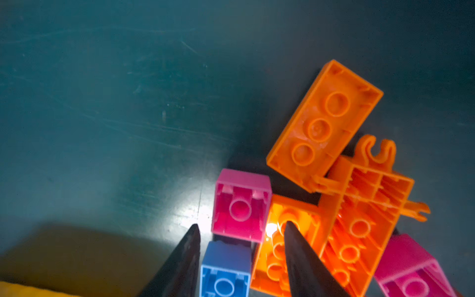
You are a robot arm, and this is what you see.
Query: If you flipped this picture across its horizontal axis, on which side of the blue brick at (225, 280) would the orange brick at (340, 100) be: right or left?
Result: right
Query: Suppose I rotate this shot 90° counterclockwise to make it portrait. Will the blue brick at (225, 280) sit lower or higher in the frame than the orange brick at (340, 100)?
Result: lower
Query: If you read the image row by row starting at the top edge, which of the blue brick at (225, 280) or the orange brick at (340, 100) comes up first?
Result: the orange brick
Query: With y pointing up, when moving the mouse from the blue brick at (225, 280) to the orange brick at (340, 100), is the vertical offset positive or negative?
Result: positive
